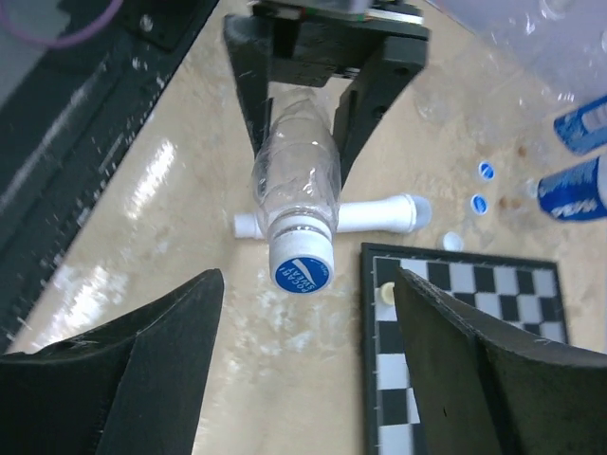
Question: which one closer to camera, point (182, 69) or point (297, 176)?
(A) point (297, 176)
(B) point (182, 69)
Answer: (A) point (297, 176)

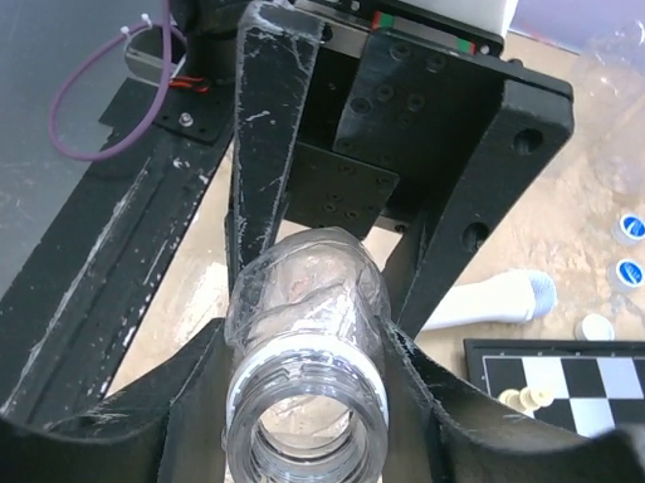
Question: which one closer to camera, point (116, 214) or point (575, 161)?
(A) point (575, 161)
(B) point (116, 214)
Answer: (B) point (116, 214)

